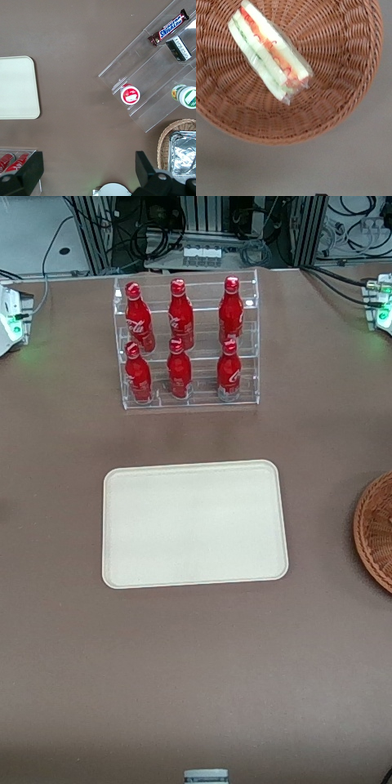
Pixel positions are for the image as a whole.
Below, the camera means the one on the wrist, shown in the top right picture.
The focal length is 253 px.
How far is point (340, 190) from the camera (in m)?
0.509
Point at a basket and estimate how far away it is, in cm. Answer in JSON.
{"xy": [207, 86], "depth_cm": 40.7}
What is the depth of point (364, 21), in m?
0.336
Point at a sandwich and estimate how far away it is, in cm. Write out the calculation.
Position in the image: (268, 53)
Edge pixels: (251, 64), (285, 36)
Apparent size = sqrt((285 - 251)**2 + (64 - 36)**2) = 44 px
True size ~ 5.5 cm
Depth = focal length * true size / apparent size = 253 * 5.5 / 44 = 31.6 cm
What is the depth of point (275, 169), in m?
0.497
